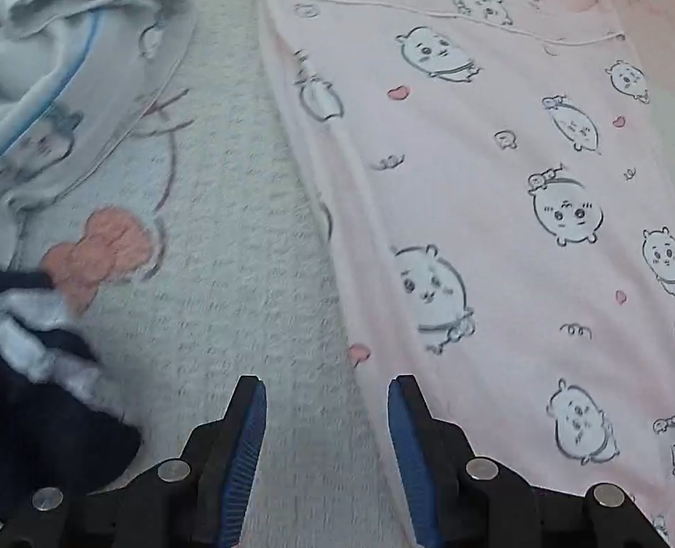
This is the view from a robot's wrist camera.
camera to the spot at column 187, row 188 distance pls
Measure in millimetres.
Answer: Its depth is about 165 millimetres.
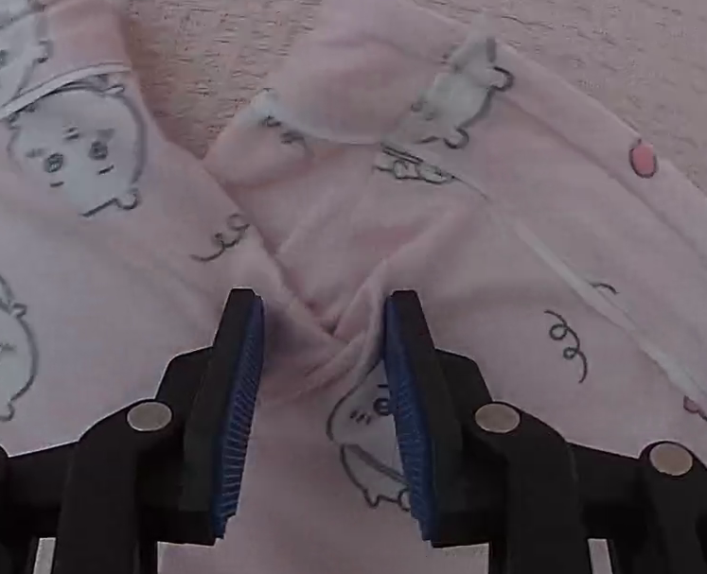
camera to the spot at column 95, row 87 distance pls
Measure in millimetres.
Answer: Its depth is about 121 millimetres.
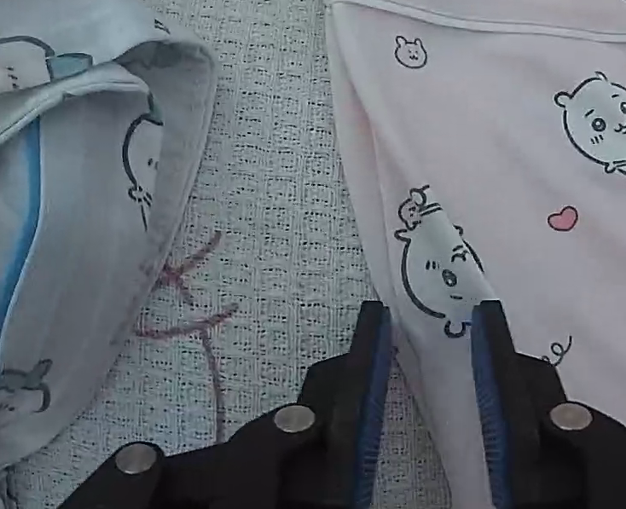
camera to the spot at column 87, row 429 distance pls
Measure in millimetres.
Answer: Its depth is about 136 millimetres.
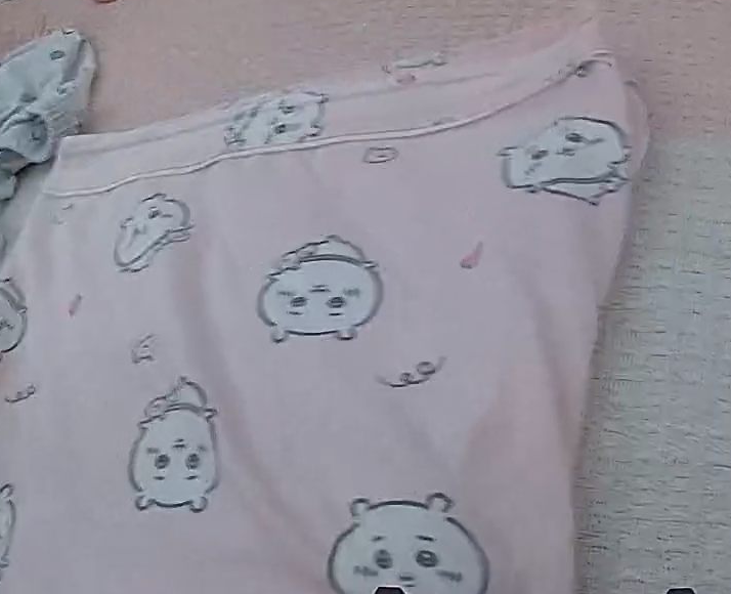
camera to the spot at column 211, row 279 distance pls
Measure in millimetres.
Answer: Its depth is about 230 millimetres.
